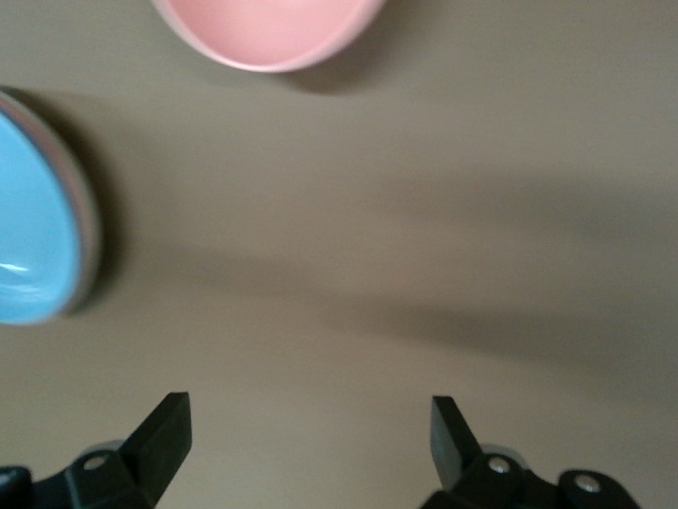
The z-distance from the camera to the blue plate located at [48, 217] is thirty-two centimetres.
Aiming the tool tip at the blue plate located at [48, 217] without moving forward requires twenty-two centimetres left and seven centimetres up.
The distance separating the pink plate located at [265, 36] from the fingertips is twenty-one centimetres.
